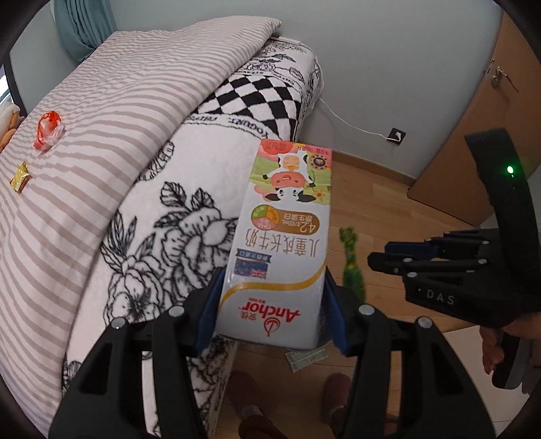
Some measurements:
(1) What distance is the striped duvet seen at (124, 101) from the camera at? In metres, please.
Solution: Roughly 0.229 m.
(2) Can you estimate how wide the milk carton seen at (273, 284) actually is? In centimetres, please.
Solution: Roughly 4.6 cm.
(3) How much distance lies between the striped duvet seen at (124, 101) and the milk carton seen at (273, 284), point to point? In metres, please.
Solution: Roughly 0.348 m.
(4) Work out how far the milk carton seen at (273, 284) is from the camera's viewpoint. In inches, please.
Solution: Roughly 3.6 in.
